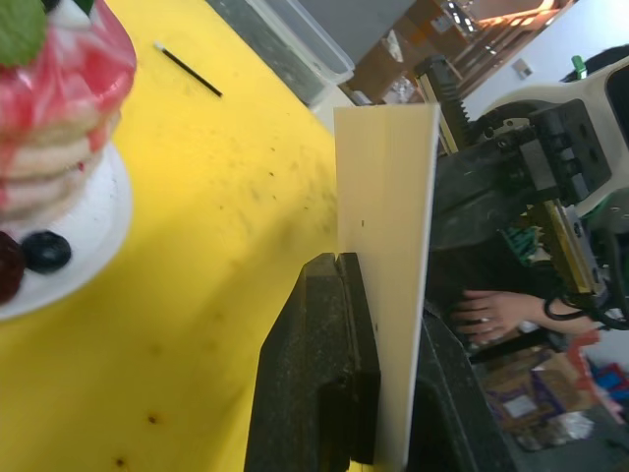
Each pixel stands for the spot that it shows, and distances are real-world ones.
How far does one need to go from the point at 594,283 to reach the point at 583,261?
0.035ft

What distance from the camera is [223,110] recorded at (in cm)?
27.2

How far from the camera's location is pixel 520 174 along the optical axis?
0.448ft

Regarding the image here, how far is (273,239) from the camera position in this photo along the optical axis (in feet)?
0.732

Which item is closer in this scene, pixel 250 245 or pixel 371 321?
pixel 371 321

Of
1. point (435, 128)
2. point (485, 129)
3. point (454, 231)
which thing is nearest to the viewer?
point (435, 128)

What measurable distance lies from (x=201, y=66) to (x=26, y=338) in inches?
9.43

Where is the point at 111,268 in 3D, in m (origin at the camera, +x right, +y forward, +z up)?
(-0.074, 0.141, -0.012)

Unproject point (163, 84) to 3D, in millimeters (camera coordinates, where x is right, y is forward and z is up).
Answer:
(-94, 239, 94)

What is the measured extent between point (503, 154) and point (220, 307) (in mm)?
126

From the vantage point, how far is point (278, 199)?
0.252 m

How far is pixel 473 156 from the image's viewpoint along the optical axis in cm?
13.1

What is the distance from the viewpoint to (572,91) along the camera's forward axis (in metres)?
0.145

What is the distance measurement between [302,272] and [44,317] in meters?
0.088

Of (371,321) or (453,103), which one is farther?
(453,103)

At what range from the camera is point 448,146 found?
17.1 cm

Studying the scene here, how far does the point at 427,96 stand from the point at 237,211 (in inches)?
4.46

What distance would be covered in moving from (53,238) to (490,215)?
139 mm

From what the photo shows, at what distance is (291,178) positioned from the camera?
28.0cm

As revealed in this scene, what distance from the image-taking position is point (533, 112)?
0.139m

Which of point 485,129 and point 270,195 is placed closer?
point 485,129

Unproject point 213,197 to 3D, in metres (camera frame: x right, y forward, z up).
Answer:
(-0.055, 0.211, 0.021)

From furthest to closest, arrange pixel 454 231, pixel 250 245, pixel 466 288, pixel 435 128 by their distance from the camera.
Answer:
pixel 466 288, pixel 250 245, pixel 454 231, pixel 435 128
